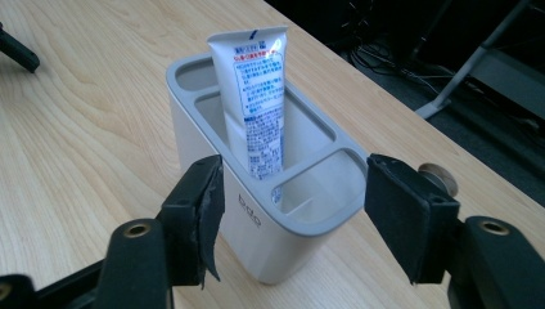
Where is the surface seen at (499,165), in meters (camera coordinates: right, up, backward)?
(1.157, -0.051, -1.403)

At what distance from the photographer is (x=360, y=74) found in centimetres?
44.4

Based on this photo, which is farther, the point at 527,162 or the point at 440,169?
the point at 527,162

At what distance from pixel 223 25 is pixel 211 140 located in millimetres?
366

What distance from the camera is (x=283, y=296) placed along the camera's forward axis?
8.61 inches

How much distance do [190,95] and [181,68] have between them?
0.03m

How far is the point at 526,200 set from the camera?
33.5cm

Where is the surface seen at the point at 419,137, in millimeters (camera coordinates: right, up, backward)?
(199, 24, -374)

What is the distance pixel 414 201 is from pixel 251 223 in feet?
0.35

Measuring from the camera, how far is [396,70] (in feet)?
5.91

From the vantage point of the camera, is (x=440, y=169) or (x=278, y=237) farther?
(x=440, y=169)

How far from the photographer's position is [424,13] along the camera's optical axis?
1628 millimetres

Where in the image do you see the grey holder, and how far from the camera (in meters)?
[257,218], 0.149 meters

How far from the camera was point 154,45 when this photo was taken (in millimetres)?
387

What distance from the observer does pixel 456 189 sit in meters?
0.33

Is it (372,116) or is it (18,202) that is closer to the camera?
(18,202)

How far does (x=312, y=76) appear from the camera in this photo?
16.35 inches

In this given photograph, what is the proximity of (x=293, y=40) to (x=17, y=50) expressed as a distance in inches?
14.23
